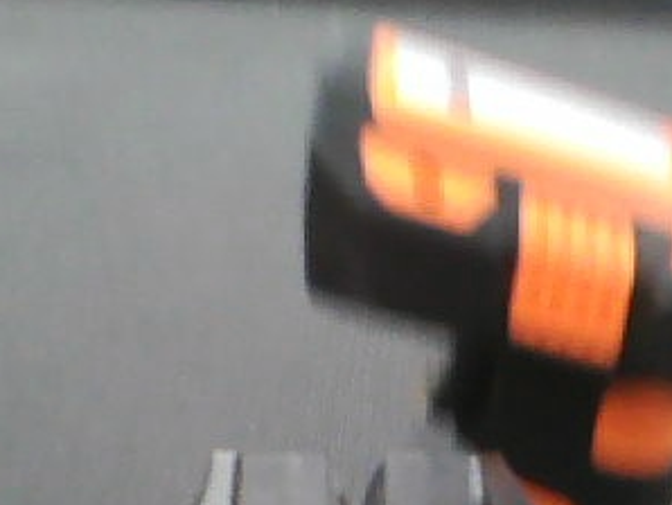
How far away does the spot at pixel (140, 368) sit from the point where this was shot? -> 43.0 centimeters
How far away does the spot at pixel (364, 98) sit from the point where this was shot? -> 20.0 centimeters
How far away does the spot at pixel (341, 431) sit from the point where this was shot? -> 40.0 centimeters
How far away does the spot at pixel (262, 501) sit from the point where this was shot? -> 10.8 centimeters
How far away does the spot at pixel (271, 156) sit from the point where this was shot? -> 58.8 centimeters
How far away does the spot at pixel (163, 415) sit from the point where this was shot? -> 40.5 centimeters
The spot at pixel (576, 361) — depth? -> 20.3 centimeters
